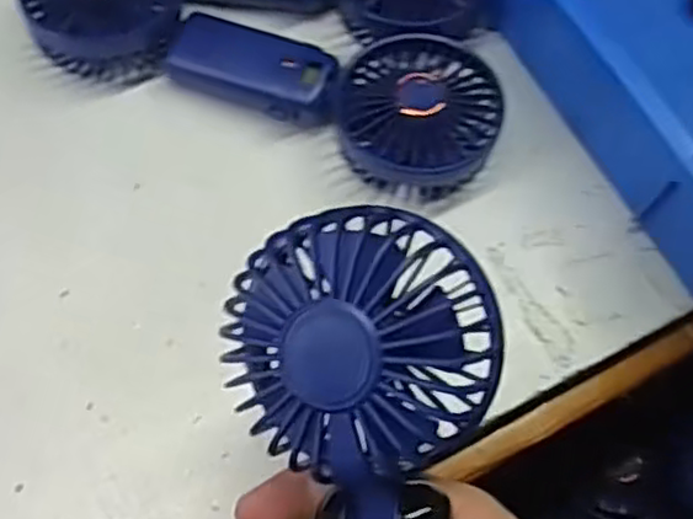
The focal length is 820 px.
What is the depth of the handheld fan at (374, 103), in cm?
44.0
